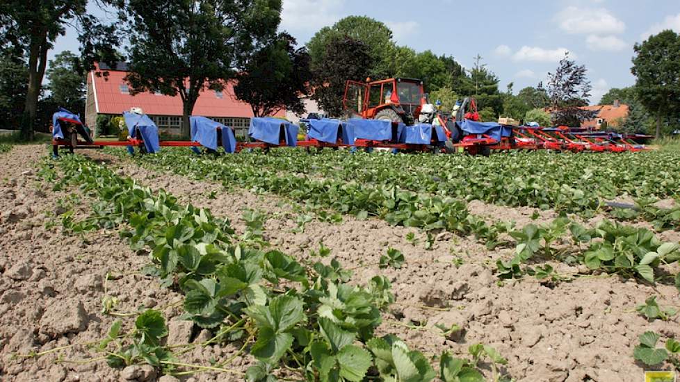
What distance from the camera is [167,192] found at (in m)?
6.47

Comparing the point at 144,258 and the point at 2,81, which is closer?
the point at 144,258

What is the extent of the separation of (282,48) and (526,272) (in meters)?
31.0

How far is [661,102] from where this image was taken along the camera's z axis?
4059 centimetres

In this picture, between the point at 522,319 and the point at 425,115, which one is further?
the point at 425,115

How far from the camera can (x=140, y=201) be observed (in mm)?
4180

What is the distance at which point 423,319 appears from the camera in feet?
8.61

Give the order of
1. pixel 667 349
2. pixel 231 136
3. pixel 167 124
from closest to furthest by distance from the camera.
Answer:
pixel 667 349 < pixel 231 136 < pixel 167 124

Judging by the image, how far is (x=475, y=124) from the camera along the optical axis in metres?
16.9

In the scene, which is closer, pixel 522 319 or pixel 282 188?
pixel 522 319

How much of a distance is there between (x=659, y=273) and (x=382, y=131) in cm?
1352

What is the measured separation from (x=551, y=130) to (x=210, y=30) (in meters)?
19.5

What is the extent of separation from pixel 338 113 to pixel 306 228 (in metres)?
39.6

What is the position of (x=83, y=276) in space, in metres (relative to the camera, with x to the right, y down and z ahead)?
(-1.61, 0.54, 2.85)

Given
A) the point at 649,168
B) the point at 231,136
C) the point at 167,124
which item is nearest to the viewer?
the point at 649,168

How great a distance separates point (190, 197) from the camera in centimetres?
622

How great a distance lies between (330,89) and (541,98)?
22282mm

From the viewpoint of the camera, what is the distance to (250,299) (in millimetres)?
2098

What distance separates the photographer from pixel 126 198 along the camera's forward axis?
433 cm

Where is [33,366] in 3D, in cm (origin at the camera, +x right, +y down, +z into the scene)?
(-134, 77, 199)

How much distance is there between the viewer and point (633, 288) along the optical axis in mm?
3000

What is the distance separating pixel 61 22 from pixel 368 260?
2608 cm

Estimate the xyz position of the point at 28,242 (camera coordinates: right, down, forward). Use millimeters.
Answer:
(-2479, 412, 3611)
